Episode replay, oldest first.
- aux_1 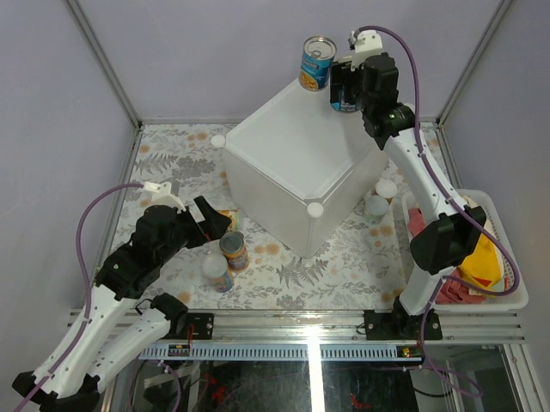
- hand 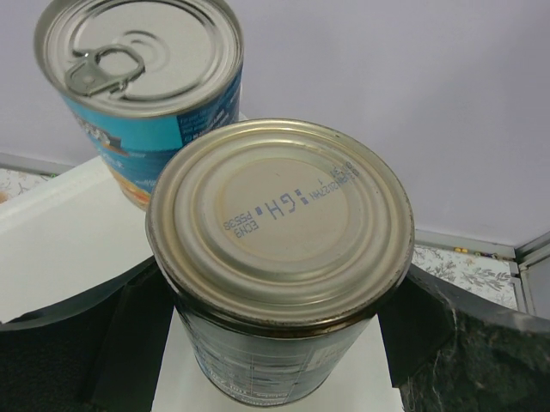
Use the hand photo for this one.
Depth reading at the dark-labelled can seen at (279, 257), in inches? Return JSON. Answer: {"answer_in": 3.7}
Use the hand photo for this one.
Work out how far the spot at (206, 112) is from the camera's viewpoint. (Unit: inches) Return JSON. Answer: {"answer_in": 5.7}
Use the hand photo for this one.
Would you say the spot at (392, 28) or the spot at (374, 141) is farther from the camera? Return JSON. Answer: {"answer": "spot at (374, 141)"}
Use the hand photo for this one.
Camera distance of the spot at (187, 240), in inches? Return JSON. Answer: {"answer_in": 3.7}
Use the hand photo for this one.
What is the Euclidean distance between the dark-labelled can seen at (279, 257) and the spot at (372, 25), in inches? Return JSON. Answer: {"answer_in": 11.7}
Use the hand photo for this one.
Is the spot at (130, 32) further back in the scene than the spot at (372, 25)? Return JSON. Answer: {"answer": false}
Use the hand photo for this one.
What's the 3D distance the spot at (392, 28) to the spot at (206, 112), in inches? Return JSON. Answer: {"answer_in": 9.8}
